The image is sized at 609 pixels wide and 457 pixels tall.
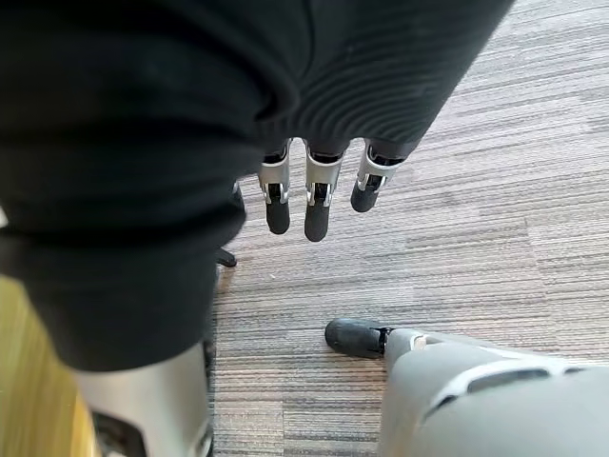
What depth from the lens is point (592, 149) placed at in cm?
48.3

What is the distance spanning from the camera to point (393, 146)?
0.097 m

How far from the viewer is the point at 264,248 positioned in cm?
59.6

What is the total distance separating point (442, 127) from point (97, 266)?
0.652 m

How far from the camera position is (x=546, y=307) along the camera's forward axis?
1.457 ft

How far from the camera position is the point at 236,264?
60.3 centimetres

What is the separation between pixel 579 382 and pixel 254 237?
540mm

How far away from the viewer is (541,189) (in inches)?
19.29

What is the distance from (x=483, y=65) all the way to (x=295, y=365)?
2.295ft

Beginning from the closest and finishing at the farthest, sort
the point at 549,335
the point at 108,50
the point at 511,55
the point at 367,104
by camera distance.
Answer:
1. the point at 108,50
2. the point at 367,104
3. the point at 549,335
4. the point at 511,55

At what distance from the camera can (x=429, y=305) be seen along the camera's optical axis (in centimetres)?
49.0

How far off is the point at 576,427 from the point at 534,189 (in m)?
0.536

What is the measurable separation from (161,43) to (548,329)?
59.3cm

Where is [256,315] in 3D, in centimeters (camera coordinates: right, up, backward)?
(-8.0, -15.0, -56.2)

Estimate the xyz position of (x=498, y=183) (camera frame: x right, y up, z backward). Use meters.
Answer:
(0.361, 0.101, -0.512)

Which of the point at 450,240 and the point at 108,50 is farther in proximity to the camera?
the point at 450,240

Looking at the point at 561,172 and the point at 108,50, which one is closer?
the point at 108,50

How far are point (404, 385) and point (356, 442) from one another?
0.363 m

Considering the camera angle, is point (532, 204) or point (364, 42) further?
point (532, 204)

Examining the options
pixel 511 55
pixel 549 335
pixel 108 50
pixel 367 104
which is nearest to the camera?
pixel 108 50

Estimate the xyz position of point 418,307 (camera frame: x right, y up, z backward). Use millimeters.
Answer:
(209, -118, -493)

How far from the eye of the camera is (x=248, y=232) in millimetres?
616

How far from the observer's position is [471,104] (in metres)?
0.562
